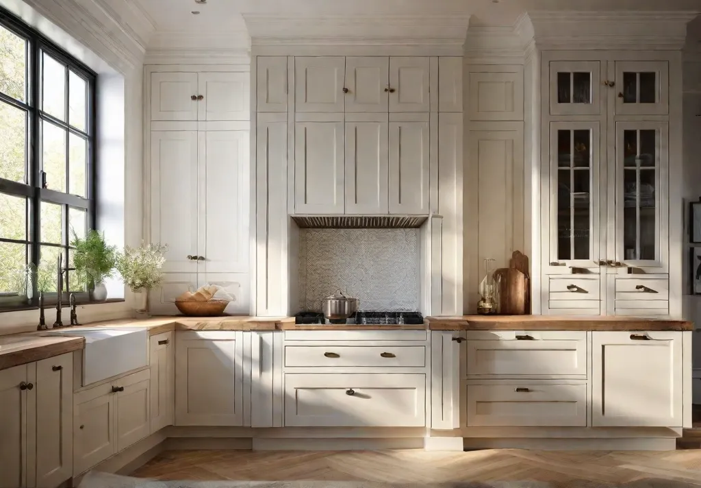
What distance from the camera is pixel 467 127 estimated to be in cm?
436

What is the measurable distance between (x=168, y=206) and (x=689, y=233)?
4.04 metres

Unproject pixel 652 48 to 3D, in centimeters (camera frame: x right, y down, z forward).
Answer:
(210, -136, 418)

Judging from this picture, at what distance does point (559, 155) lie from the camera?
4195 millimetres

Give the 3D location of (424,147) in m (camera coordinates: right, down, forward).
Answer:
(0.52, -0.67, 4.16)

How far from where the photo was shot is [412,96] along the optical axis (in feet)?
13.7

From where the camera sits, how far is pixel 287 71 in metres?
4.15

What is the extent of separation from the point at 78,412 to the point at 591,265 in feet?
10.8

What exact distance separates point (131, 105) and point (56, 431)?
2.45m

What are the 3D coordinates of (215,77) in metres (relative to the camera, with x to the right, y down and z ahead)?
(-1.00, -1.24, 4.45)

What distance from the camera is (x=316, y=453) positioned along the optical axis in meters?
3.81

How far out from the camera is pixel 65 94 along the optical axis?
12.5 ft

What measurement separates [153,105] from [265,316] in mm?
1794

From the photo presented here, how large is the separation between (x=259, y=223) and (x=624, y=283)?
256cm

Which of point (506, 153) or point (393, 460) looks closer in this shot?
point (393, 460)

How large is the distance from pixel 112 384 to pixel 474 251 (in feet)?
8.52

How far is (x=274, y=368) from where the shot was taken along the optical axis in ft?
12.6

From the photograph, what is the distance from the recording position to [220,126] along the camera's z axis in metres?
4.45

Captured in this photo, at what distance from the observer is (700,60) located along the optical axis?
15.3 ft

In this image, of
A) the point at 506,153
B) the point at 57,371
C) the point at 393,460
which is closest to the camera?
the point at 57,371

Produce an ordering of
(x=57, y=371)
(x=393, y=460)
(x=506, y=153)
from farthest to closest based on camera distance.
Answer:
1. (x=506, y=153)
2. (x=393, y=460)
3. (x=57, y=371)
